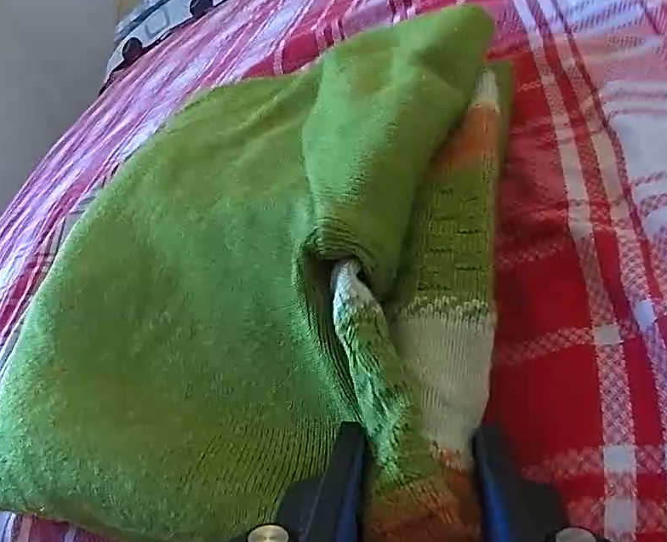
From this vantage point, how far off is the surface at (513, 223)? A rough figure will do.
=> 161 millimetres
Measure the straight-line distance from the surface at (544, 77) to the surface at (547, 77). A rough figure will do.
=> 2 millimetres
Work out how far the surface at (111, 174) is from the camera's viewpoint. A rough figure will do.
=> 538 millimetres
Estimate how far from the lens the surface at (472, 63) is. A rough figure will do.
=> 194 millimetres
